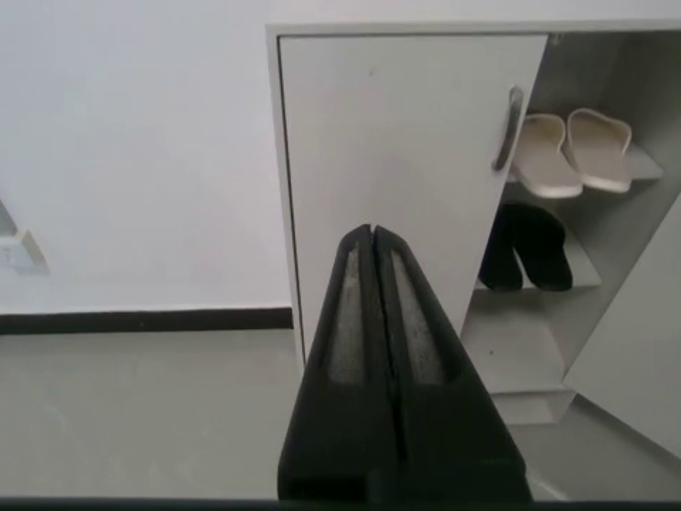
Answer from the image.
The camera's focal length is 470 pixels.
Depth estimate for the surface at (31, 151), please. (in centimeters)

about 74.7 cm

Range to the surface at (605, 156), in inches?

about 23.2 in

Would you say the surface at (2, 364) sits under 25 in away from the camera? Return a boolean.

false

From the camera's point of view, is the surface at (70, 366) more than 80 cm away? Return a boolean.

true

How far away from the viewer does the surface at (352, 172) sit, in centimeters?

about 48.2 cm

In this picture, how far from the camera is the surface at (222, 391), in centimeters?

about 95.1 cm

